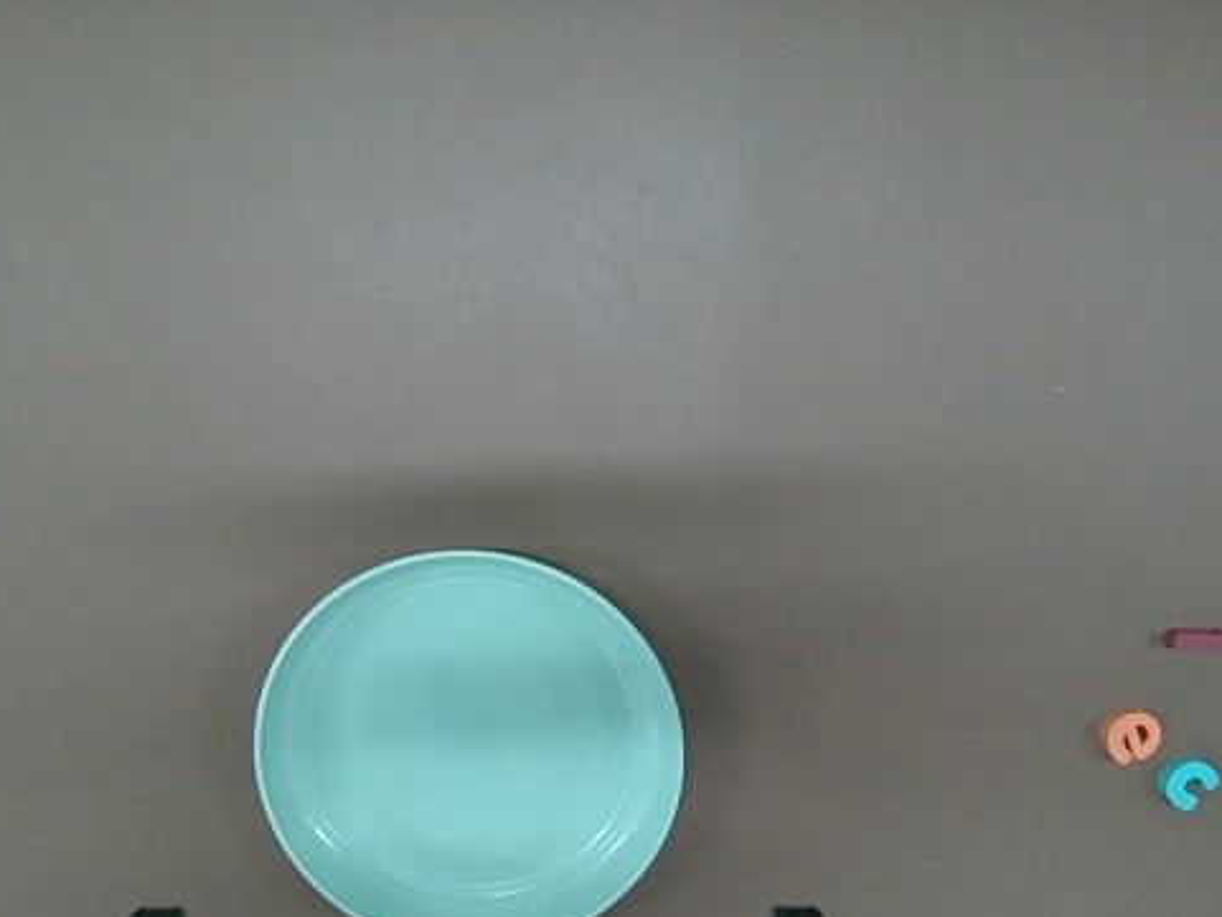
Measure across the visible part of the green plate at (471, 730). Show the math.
Physical size ≈ 19.5 cm
Edge pixels: (255, 751), (682, 751)
Apparent size = 682 - 255 = 427 px
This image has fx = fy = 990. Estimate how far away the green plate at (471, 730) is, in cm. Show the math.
Depth = focal length × physical size / apparent size = 990 × 19.5 / 427 = 45.2 cm
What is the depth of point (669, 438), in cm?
44.4
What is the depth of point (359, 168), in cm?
42.3
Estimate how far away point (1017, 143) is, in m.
0.417
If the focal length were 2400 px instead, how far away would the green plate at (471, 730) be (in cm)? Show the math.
Depth = focal length × physical size / apparent size = 2400 × 19.5 / 427 = 109.6 cm
